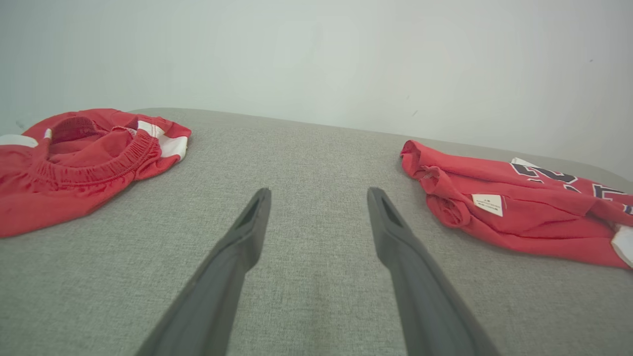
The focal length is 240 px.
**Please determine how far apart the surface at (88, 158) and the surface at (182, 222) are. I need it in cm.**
Best guess: 11.8 centimetres.

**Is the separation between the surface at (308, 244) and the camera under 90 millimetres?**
No

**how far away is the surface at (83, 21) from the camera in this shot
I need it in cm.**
I'd estimate 47.7 centimetres.

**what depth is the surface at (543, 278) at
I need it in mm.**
It's about 206 millimetres away.

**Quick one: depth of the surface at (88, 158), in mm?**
Looks like 216 millimetres.

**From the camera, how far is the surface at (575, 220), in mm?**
The camera is 227 millimetres from the surface at (575, 220).

